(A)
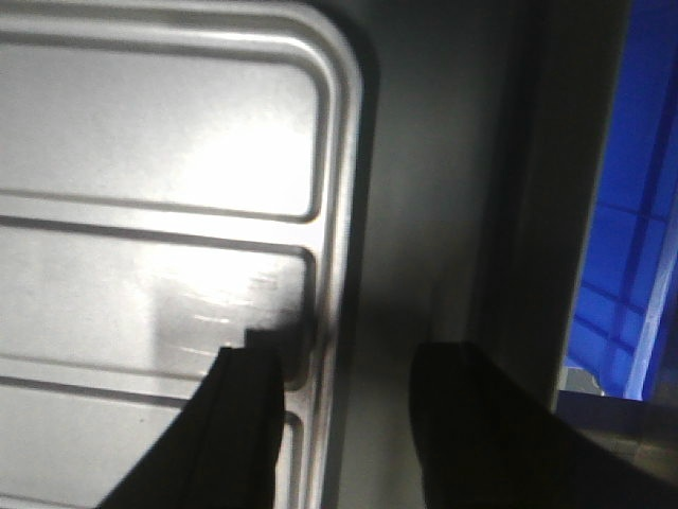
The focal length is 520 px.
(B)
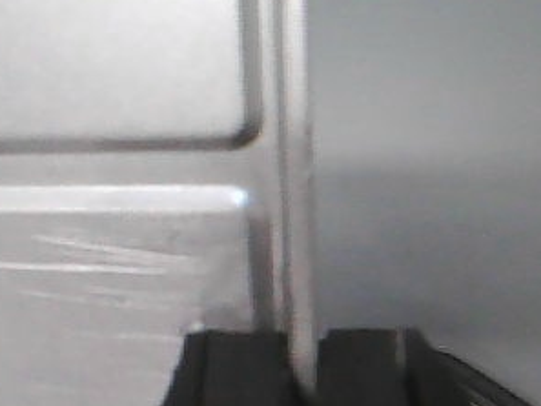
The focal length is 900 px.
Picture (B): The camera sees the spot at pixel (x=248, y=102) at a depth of 0.128 m.
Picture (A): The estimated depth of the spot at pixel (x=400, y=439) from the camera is 0.139 m.
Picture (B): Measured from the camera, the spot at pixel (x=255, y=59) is 0.124 m away.
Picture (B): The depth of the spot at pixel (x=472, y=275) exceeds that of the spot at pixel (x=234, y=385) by 0.881 m.
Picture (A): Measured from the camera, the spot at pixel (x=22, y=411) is 0.148 m away.
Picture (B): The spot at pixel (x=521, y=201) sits 0.978 m from the camera.
